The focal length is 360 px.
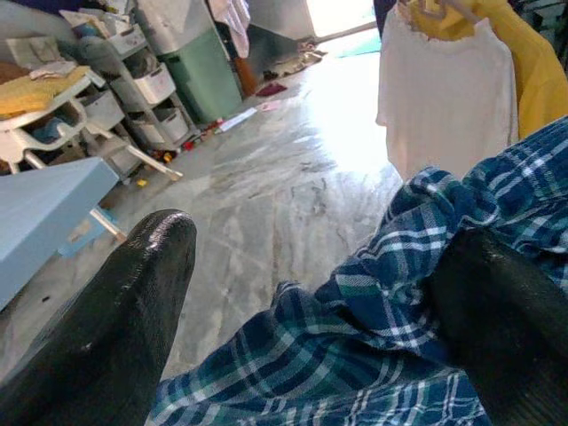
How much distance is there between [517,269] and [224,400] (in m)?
0.081

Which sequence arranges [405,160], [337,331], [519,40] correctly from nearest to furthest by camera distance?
[337,331]
[519,40]
[405,160]

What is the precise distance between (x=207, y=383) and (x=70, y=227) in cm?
51.9

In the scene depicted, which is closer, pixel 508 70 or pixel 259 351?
pixel 259 351

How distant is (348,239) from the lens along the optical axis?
1.231 meters

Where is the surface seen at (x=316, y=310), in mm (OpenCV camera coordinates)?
(7, 24, 89)

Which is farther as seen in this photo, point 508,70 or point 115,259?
point 508,70

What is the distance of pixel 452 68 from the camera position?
0.583 meters

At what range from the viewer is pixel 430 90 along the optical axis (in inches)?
26.19

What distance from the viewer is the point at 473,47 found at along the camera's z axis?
1.728 feet

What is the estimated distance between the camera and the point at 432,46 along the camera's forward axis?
62.2cm

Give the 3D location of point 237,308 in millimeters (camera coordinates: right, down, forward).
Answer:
(-160, 308, 1153)

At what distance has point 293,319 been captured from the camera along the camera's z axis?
0.092m

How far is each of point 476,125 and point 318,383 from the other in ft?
1.936

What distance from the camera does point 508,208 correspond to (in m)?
0.087

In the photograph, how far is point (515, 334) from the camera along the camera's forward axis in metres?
0.065

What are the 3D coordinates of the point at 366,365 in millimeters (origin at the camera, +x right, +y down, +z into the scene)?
(20, 39, 91)

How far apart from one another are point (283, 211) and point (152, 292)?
4.488ft

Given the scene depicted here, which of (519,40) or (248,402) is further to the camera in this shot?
(519,40)

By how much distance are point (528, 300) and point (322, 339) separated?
0.046m

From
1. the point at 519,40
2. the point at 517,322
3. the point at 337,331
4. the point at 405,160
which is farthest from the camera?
the point at 405,160

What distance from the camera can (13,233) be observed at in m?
0.487
